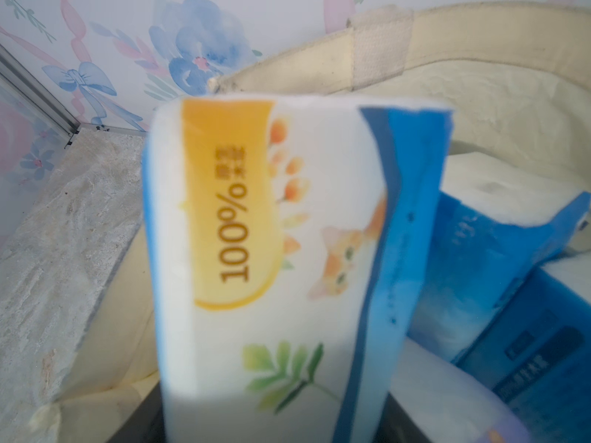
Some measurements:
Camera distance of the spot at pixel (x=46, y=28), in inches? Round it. Its depth is about 13 in.
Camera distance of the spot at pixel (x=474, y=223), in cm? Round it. Estimated at 11 cm.
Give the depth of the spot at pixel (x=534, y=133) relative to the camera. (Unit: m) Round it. Roughly 0.17 m from the viewpoint.
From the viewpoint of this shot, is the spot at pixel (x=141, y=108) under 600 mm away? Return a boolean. True
